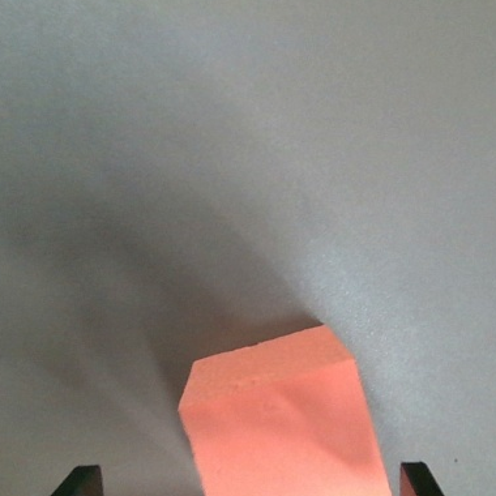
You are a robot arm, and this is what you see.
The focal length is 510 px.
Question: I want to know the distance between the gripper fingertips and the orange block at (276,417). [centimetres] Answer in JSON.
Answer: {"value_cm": 2.0}

